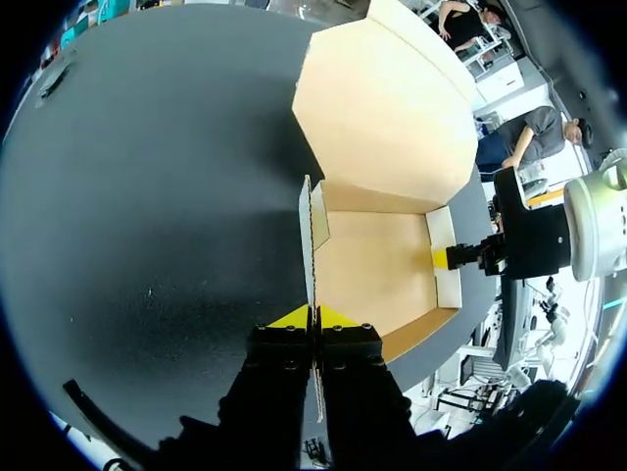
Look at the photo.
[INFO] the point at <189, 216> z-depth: 13.4 cm
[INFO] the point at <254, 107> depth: 17.5 cm
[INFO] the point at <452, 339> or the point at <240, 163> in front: the point at <240, 163>
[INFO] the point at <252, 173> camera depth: 16.3 cm
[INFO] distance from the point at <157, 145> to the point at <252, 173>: 9.2 cm
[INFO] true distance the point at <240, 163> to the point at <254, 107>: 6.9 cm
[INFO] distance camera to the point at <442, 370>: 118.4 cm
